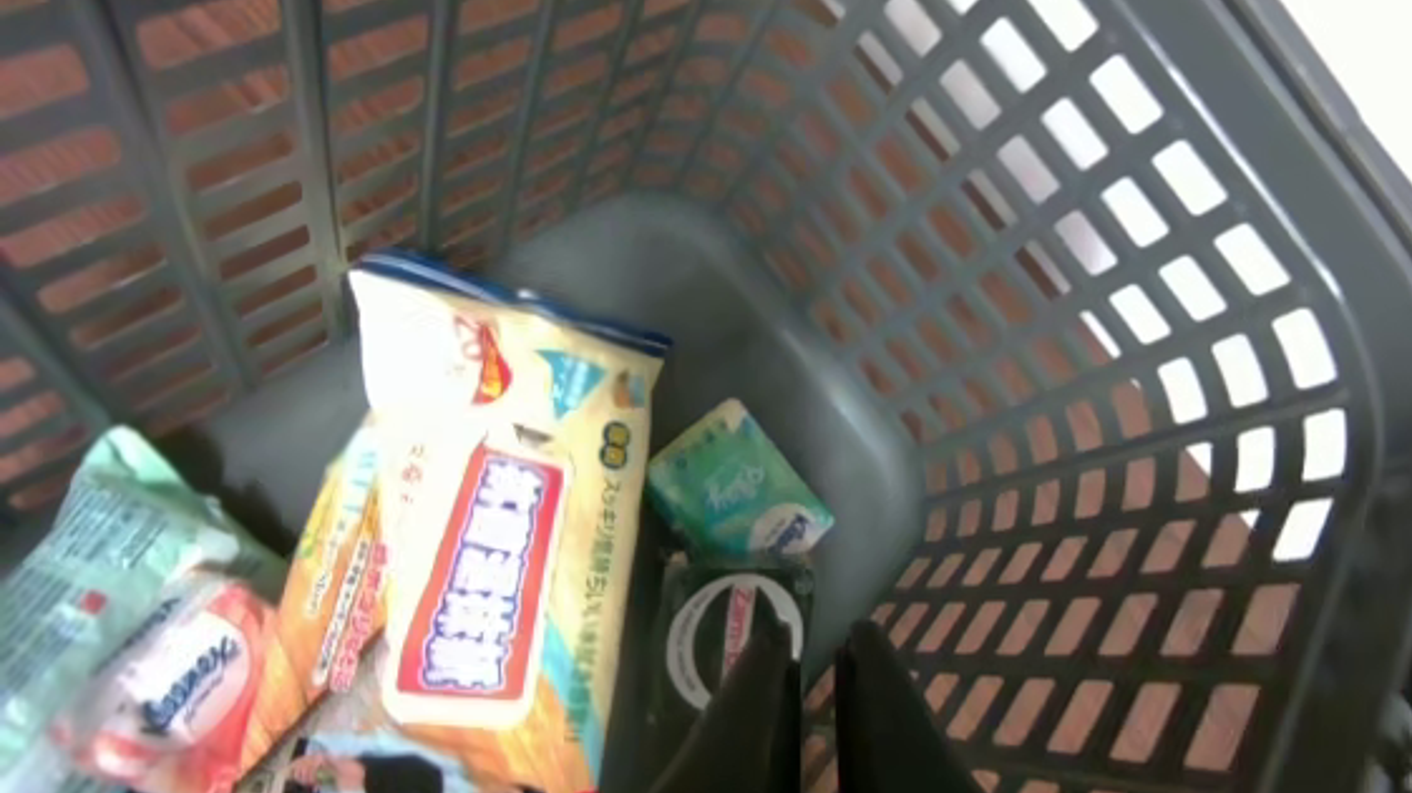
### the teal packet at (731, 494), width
It measures about 5.6 cm.

